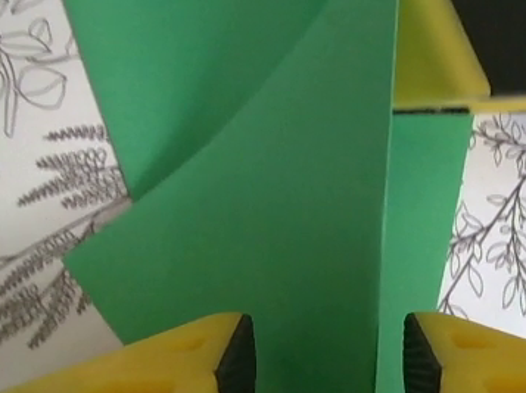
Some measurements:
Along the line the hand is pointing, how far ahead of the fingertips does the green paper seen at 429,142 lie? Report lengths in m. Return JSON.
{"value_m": 0.059}

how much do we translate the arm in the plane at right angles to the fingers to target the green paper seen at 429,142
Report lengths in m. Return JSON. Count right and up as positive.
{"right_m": 0.026, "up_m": 0.005}

